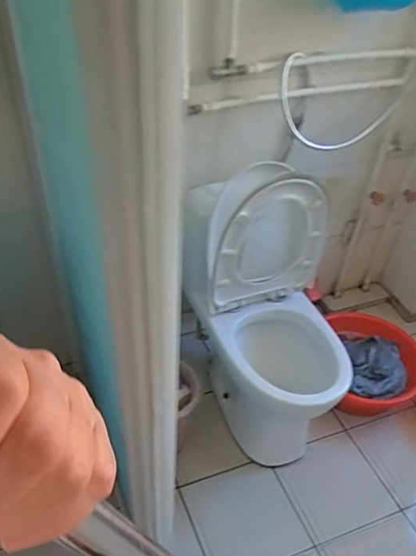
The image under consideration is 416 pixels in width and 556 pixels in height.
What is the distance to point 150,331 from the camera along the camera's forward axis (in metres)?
0.500

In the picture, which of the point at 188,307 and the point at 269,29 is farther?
the point at 188,307

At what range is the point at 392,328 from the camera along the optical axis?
180.0 centimetres

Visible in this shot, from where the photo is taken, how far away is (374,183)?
180.7 cm

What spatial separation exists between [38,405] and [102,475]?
43 mm

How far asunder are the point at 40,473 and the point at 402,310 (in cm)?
221.6

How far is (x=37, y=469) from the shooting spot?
0.148m

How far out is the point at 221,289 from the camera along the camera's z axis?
140.8 cm

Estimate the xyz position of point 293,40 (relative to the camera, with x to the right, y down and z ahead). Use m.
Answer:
(0.218, -0.598, 1.345)

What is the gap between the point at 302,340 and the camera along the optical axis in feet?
5.414

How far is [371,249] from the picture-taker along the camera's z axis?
2033 millimetres

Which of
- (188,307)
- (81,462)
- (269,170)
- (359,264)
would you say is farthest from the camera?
(359,264)

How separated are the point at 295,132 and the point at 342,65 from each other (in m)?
0.211

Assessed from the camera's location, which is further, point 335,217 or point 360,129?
point 335,217

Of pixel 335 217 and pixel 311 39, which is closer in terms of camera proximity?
pixel 311 39

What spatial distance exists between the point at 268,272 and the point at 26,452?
51.81 inches

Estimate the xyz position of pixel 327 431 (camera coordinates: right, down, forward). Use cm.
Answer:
(42.1, 54.5, 168.6)

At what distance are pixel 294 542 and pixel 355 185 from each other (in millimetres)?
1192

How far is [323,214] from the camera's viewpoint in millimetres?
1388

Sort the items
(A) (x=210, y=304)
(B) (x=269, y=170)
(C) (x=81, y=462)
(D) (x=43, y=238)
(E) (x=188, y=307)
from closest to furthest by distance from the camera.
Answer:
(C) (x=81, y=462) → (B) (x=269, y=170) → (A) (x=210, y=304) → (D) (x=43, y=238) → (E) (x=188, y=307)

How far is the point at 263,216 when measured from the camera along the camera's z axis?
128.8 centimetres

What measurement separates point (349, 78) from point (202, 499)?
1.320m

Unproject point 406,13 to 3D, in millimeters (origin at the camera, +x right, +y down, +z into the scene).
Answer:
(571, -747, 1524)
